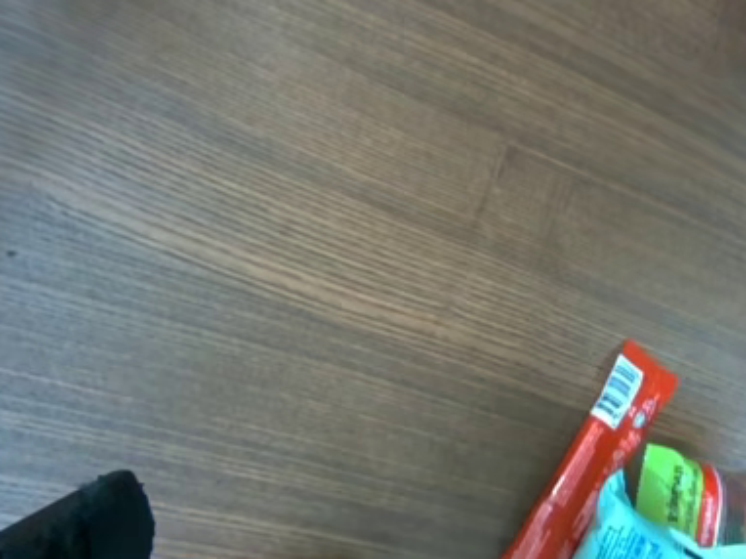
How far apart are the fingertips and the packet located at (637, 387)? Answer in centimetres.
22.8
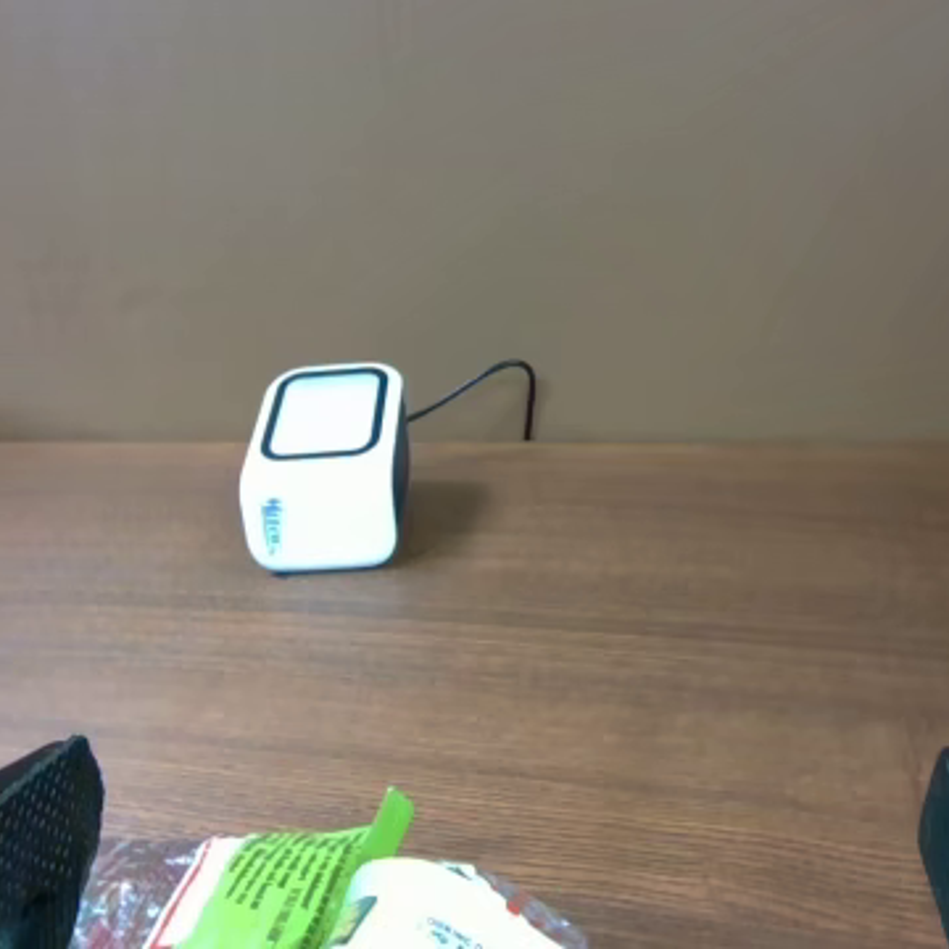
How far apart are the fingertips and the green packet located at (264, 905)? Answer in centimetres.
20.3
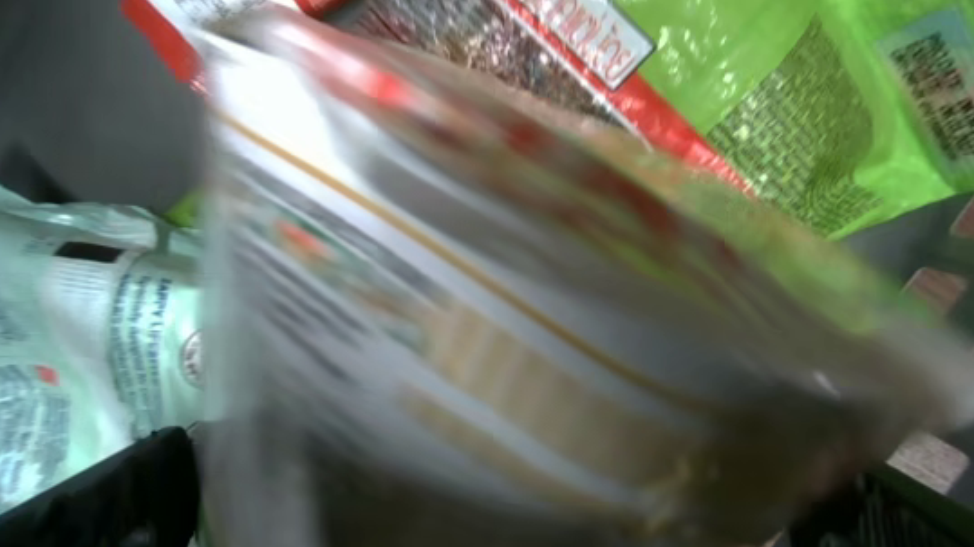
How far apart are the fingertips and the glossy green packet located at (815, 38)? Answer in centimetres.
10.6
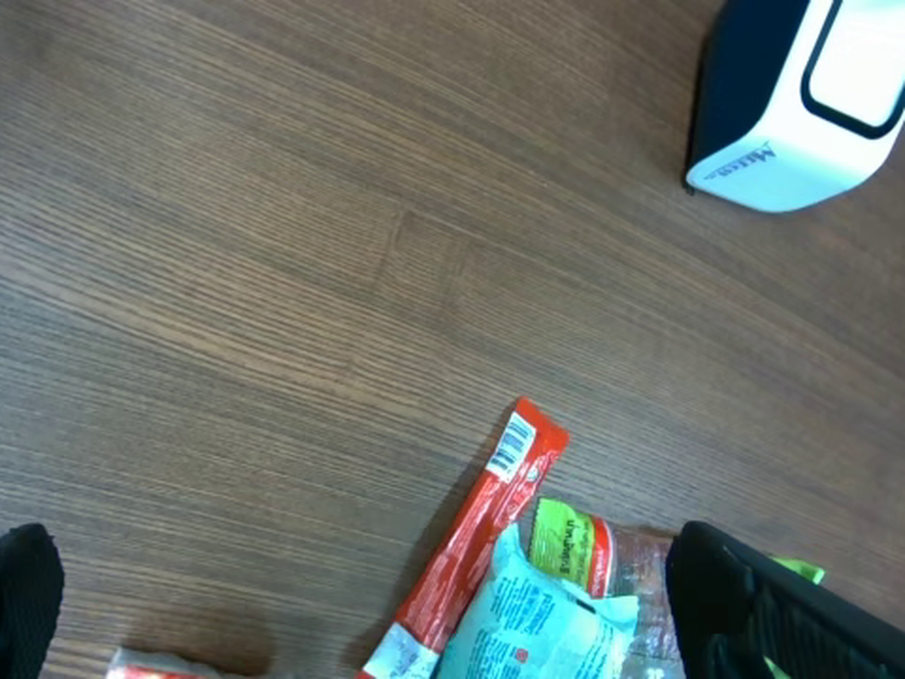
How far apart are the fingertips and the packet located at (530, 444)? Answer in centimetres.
22.8
